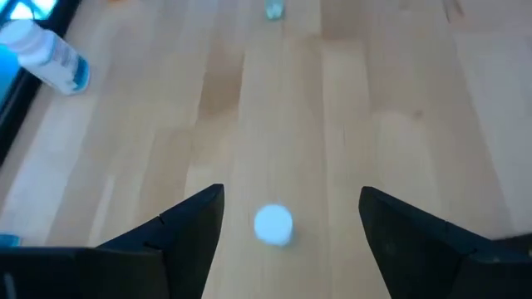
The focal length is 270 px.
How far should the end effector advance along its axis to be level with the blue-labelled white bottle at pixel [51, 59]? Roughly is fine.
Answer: Looks like 23cm.
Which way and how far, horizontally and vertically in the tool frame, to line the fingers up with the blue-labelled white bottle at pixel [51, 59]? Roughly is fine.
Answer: It's 26cm to the left and 5cm up in the gripper's frame.
